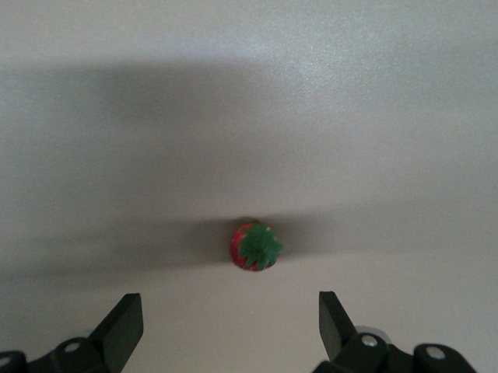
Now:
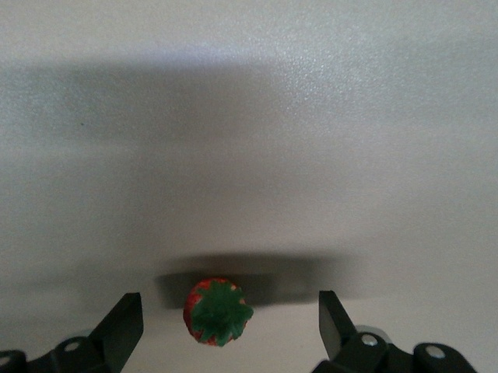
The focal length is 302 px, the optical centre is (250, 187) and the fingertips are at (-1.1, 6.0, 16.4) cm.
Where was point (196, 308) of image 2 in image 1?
[242, 241]
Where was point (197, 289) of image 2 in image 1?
[240, 229]
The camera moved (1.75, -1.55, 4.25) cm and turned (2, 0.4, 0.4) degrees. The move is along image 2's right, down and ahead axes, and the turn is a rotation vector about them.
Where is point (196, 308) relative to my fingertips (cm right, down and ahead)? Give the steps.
Same point in image 1: (242, 241)
Lens distortion: small
Corrected for the turn = (242, 241) rotated by (-2, -0.4, -0.4) degrees = (240, 252)
Disparity in y = 252 - 308 = -56 px
Pixels from centre = 252 - 187 = 65 px
Depth = (focal length * move down - pixels from centre * move ahead) / disparity = (302 * (-1.55) - 65 * 4.25) / (-56) = (-468.1 - 276.25) / (-56) = -744.35 / (-56) = 13.3 cm
Right of the camera = (x - centre x) * depth / focal length = (196 - 250) * 13.3 / 302 = -2.4 cm
Down from the camera = (y - centre y) * depth / focal length = (308 - 187) * 13.3 / 302 = 5.3 cm
From the fingertips = (right, down, depth) - fingertips = (-2.4, 5.3, 13.3) - (-1.1, 6.0, 16.4) = (-1.3, -0.7, -3.1) cm
Would the fingertips close on that exact spot? maybe
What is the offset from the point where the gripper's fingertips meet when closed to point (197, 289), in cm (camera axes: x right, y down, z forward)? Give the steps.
Same point in image 1: (240, 229)
Lens distortion: small
Corrected for the turn = (240, 229) rotated by (-2, -0.4, -0.4) degrees = (238, 240)
Disparity in y = 240 - 289 = -49 px
Pixels from centre = 240 - 187 = 53 px
Depth = (focal length * move down - pixels from centre * move ahead) / disparity = (302 * (-1.55) - 53 * 4.25) / (-49) = (-468.1 - 225.25) / (-49) = -693.35 / (-49) = 14.2 cm
Right of the camera = (x - centre x) * depth / focal length = (197 - 250) * 14.2 / 302 = -2.5 cm
Down from the camera = (y - centre y) * depth / focal length = (289 - 187) * 14.2 / 302 = 4.8 cm
From the fingertips = (right, down, depth) - fingertips = (-2.5, 4.8, 14.2) - (-1.1, 6.0, 16.4) = (-1.4, -1.2, -2.2) cm
Would the fingertips close on that exact spot? maybe
